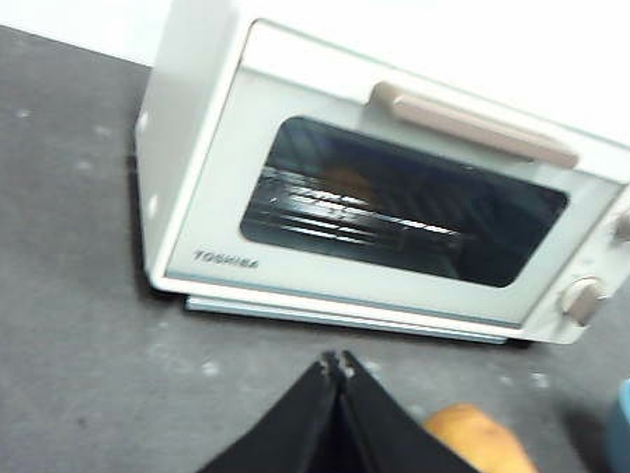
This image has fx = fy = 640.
### Quick check: how far is the spot at <97, 336> from the spot at <54, 358> (centimeters)?
3.1 cm

### Quick check: how far is the spot at <105, 452> from the potato located at <483, 447> (centimeters)?
19.8 cm

### Quick check: how far is the spot at <582, 246> from the spot at <275, 374> (centimeters)?
24.5 cm

### Quick check: how far is the spot at <334, 465> from the spot at <118, 417> (centimeters)?
25.4 cm

